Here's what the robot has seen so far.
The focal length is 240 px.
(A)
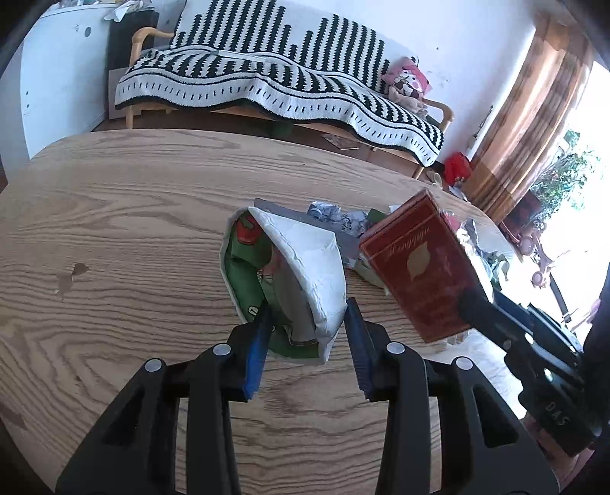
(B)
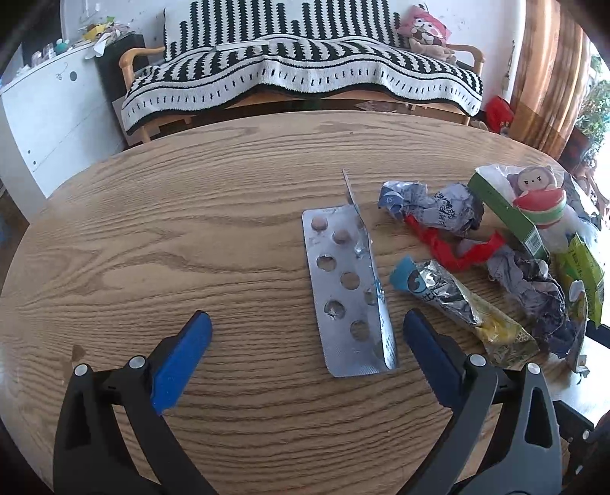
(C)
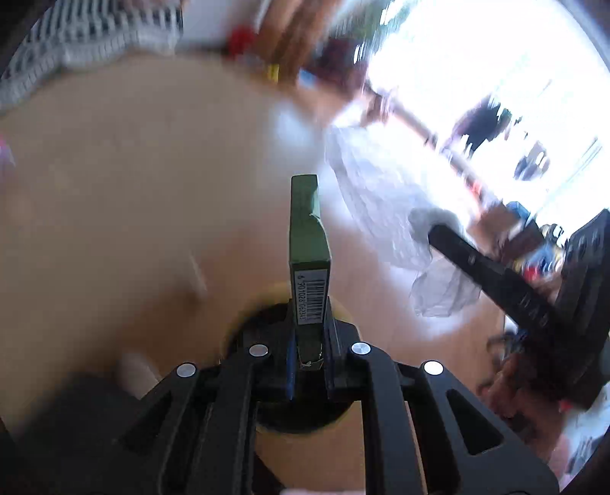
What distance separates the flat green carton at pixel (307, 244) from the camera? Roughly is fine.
3 inches

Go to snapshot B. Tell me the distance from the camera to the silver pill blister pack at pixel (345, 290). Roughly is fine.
5 inches

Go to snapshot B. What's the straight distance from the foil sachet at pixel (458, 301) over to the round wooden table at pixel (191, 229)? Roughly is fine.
7 inches

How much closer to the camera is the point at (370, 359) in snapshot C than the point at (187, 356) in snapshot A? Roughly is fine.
3 inches

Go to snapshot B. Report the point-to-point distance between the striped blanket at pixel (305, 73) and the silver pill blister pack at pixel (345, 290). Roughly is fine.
33 inches

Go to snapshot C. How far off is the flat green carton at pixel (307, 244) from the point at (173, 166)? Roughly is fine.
7 inches

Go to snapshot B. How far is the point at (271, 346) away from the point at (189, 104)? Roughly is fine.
36 inches

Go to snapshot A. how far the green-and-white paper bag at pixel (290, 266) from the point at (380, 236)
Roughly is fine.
3 inches

